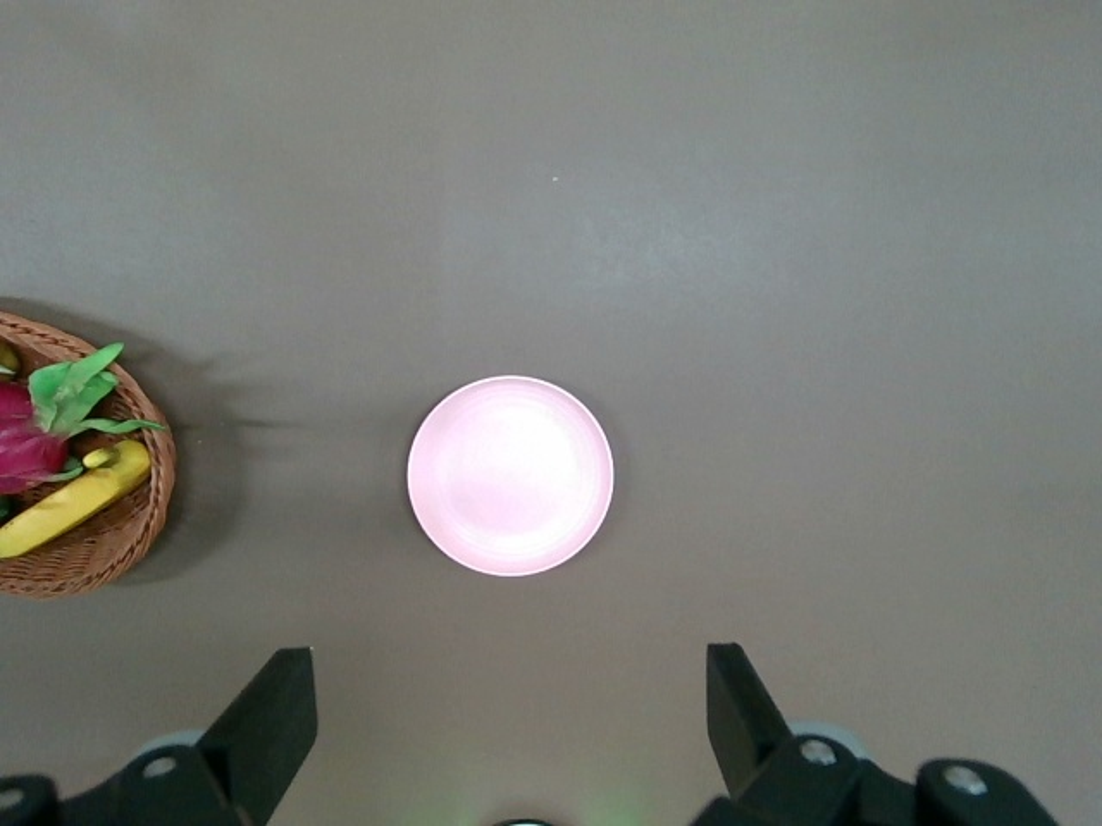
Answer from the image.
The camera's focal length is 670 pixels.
Input: Do you know how wide the pink plate is? Use cm.
Output: about 19.5 centimeters
Input: Depth of the wicker basket from the viewer? Use cm.
Output: about 61.8 centimeters
